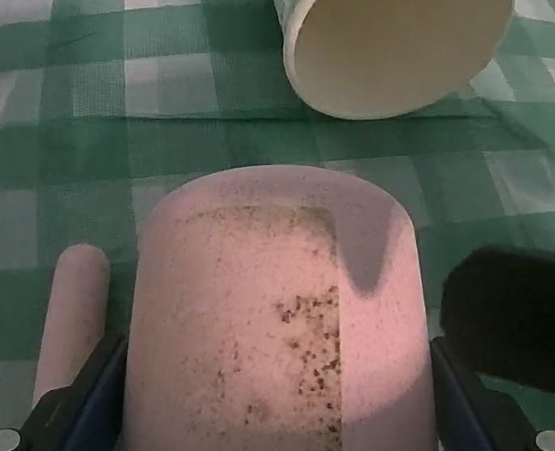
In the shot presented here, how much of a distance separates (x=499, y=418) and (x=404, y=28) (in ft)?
0.548

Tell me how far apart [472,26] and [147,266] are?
14.9 cm

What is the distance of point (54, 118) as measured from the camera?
174 millimetres

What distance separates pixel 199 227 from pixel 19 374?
0.296 feet

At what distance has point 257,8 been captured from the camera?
0.208 metres

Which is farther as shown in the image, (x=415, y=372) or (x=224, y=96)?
(x=224, y=96)

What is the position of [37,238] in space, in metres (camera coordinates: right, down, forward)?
(-0.081, 0.005, 0.156)

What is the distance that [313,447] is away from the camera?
8.0cm

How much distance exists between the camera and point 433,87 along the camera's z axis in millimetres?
190

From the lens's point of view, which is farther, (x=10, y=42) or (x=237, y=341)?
(x=10, y=42)

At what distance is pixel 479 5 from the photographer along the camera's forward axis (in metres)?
0.160

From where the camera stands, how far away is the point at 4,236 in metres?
0.154

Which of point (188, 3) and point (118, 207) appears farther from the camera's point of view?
point (188, 3)

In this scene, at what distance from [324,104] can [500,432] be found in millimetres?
131

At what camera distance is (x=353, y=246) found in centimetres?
9.5

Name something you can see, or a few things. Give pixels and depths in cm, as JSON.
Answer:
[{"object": "pink mug", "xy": [271, 394], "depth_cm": 8.3}]

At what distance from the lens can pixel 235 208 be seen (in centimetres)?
9.8

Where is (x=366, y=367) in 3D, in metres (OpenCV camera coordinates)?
(0.016, 0.026, 0.087)
